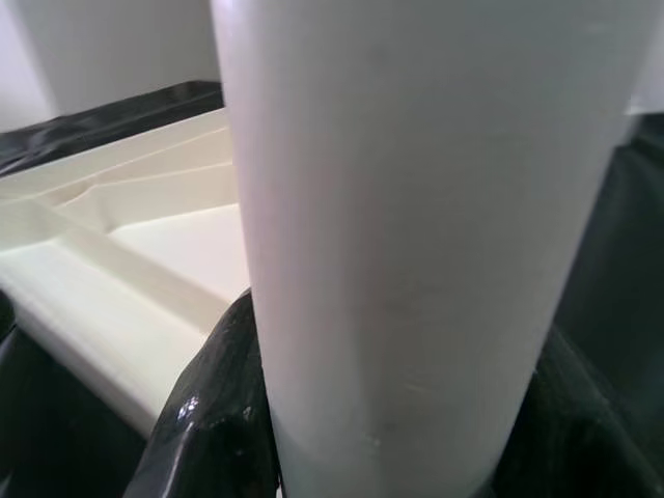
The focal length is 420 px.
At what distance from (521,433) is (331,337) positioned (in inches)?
1.25

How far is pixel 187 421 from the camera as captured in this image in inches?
2.18

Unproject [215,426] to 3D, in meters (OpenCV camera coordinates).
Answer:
(-0.015, 0.024, 0.054)

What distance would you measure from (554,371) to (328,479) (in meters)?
0.04

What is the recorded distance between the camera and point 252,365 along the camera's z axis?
61 millimetres

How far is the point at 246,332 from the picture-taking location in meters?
0.07

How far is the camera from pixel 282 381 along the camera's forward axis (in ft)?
0.18

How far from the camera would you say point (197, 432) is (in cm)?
5.4

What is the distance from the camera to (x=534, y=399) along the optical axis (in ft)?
0.19

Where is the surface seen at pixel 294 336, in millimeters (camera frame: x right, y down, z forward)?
(-5, 11, 52)

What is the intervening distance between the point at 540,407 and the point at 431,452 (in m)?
0.02

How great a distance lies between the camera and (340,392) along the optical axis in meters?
0.05

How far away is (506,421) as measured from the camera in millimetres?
57

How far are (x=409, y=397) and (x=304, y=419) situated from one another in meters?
0.01

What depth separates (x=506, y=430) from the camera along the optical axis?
2.30 inches

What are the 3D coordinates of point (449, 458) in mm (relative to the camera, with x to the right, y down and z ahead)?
(15, 28, 55)
